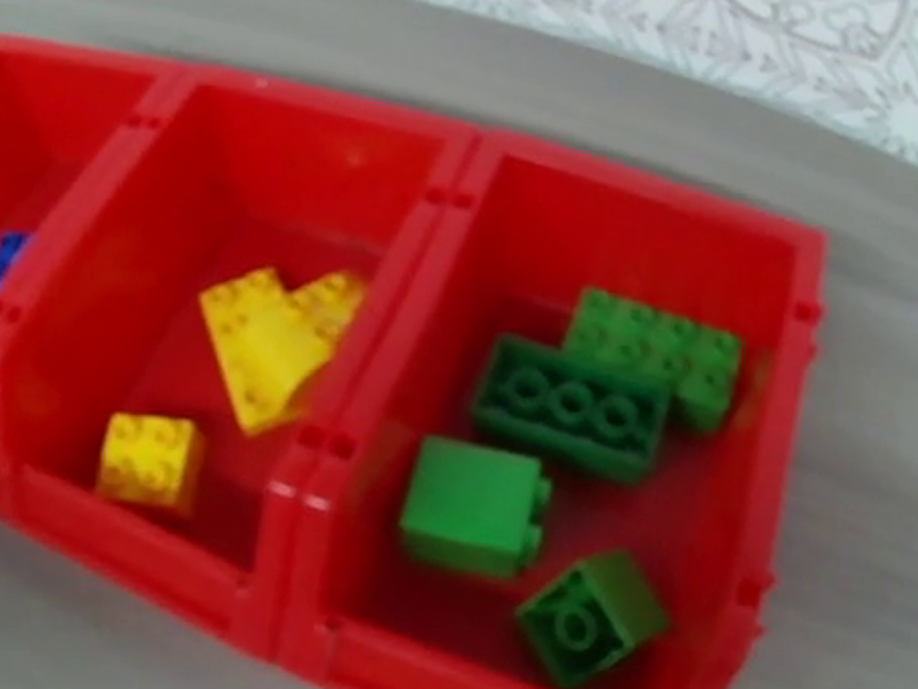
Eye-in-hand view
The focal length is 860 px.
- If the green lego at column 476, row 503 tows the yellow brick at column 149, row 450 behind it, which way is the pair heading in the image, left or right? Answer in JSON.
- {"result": "right"}
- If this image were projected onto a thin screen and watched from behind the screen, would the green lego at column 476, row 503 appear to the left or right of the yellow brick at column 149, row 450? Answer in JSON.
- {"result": "left"}
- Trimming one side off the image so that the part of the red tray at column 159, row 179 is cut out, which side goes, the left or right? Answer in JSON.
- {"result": "left"}
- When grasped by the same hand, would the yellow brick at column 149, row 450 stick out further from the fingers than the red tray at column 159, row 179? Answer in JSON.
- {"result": "no"}
